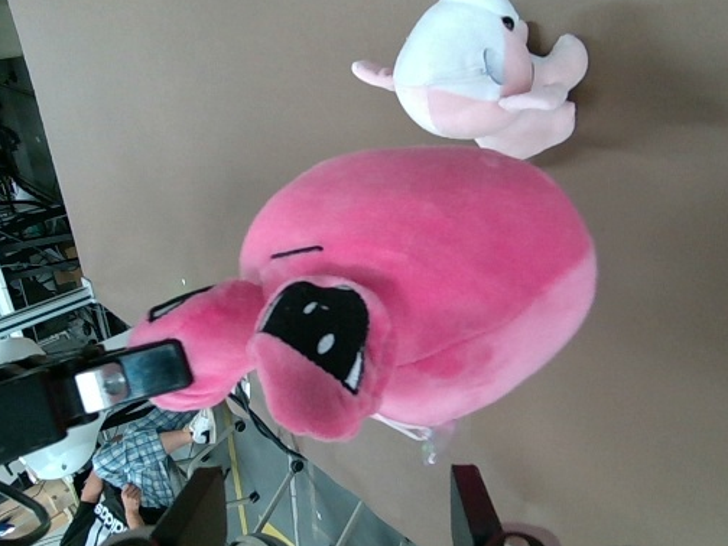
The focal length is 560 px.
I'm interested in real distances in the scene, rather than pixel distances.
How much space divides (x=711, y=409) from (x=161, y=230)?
1.016 meters

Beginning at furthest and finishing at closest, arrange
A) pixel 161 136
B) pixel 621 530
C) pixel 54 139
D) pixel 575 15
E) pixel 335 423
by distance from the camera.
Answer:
pixel 54 139 > pixel 161 136 > pixel 621 530 > pixel 575 15 > pixel 335 423

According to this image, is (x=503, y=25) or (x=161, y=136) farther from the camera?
(x=161, y=136)

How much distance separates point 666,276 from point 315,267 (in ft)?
1.340

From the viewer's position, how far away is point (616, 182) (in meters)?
0.505

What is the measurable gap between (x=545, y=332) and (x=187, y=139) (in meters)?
0.885

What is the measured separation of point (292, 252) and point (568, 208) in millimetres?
114

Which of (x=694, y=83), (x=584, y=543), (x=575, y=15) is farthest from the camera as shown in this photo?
(x=584, y=543)

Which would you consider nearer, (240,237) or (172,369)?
(172,369)

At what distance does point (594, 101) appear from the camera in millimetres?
494

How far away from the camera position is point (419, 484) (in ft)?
2.799

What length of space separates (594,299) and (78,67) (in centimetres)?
112.6

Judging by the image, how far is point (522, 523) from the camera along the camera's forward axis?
28.95 inches

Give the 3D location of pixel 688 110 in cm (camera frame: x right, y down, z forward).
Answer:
(26.2, -13.1, 44.6)

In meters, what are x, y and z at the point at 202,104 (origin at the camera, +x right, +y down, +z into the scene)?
(-0.259, -0.270, 0.906)

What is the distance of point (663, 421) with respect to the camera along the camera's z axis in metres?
0.551

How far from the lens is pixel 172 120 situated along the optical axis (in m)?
0.990

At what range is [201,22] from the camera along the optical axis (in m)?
0.837

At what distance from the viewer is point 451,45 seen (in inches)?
15.30

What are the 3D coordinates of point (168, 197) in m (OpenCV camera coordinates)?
(-0.382, -0.148, 1.098)

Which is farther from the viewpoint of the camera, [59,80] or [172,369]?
[59,80]

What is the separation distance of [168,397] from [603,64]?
441 millimetres

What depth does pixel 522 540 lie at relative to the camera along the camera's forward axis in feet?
0.361
